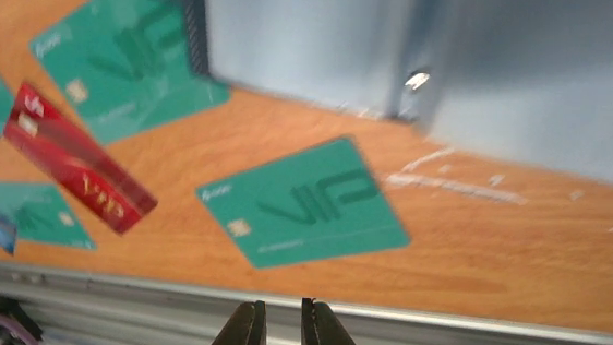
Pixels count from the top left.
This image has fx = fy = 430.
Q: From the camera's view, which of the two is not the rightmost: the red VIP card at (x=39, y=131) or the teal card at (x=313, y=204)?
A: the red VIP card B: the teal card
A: A: the red VIP card
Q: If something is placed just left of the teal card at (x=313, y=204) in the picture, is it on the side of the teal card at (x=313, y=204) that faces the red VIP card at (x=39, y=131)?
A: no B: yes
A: B: yes
